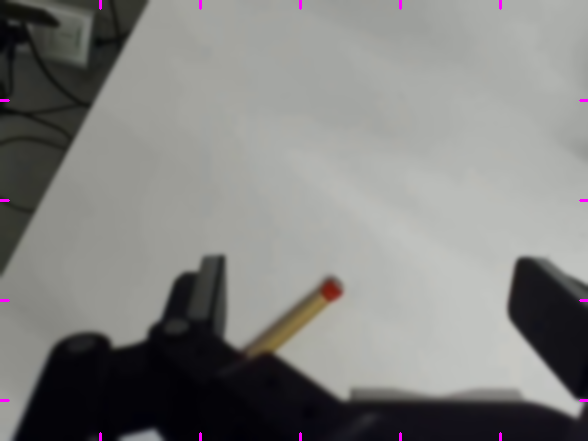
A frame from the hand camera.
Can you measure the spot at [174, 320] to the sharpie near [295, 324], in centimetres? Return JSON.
{"value_cm": 26.9}

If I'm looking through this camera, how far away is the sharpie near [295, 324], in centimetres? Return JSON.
{"value_cm": 37.8}

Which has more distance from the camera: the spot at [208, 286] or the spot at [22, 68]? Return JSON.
{"value": "spot at [22, 68]"}

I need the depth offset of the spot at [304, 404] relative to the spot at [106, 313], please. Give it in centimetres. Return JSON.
{"value_cm": -32.1}

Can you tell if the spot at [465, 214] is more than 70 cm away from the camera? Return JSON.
{"value": false}

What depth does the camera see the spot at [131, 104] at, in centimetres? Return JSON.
{"value_cm": 35.9}

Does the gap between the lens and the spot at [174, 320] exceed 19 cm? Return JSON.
{"value": false}

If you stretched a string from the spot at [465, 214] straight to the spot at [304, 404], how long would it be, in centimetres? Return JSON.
{"value_cm": 28.1}

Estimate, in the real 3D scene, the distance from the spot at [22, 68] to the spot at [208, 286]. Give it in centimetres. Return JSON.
{"value_cm": 133.6}

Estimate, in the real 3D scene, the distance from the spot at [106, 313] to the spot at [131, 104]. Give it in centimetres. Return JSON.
{"value_cm": 16.5}

